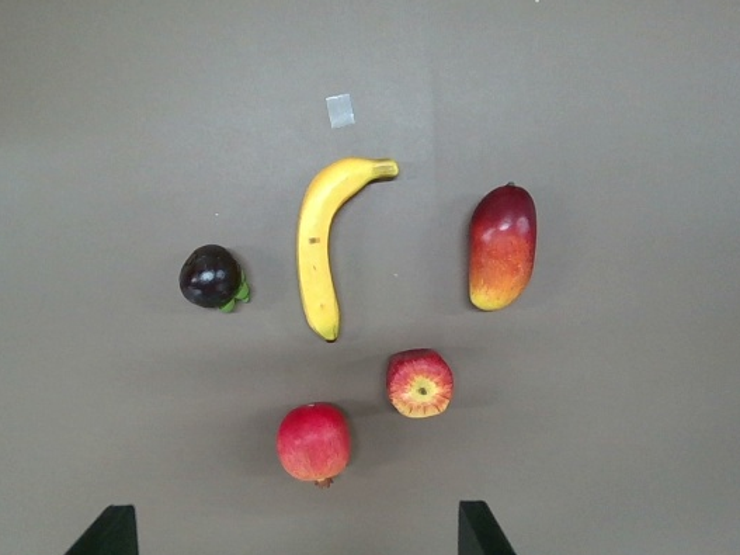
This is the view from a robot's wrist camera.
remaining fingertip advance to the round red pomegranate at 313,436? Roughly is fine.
37 cm
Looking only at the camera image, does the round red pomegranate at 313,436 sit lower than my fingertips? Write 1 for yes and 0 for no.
0
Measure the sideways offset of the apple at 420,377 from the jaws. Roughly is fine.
right: 9 cm
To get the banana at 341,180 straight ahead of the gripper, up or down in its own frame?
up
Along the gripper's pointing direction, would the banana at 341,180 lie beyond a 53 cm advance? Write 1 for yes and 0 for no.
0
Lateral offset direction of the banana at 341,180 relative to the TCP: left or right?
right
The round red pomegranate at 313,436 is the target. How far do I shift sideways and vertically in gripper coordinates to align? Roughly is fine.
left: 1 cm, then down: 10 cm
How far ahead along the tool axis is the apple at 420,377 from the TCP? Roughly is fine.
36 cm
